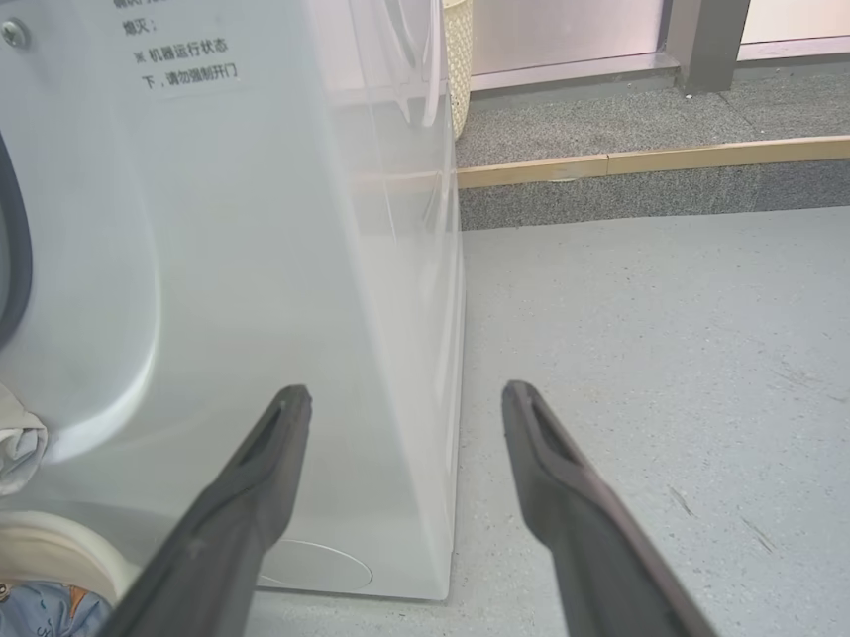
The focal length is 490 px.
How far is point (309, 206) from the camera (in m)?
0.162
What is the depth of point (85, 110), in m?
0.167
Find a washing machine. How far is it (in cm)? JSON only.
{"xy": [163, 135], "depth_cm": 14.9}
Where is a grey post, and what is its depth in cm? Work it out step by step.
Pixel: (696, 9)
Endpoints: (668, 27), (741, 35)
Span in the image = √((741 - 668)² + (35 - 27)²) = 73 px
Physical span ≈ 13.1 cm
Distance = focal length · physical span / span in the image = 490 · 13.1 / 73 = 87.9 cm
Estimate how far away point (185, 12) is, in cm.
12.6
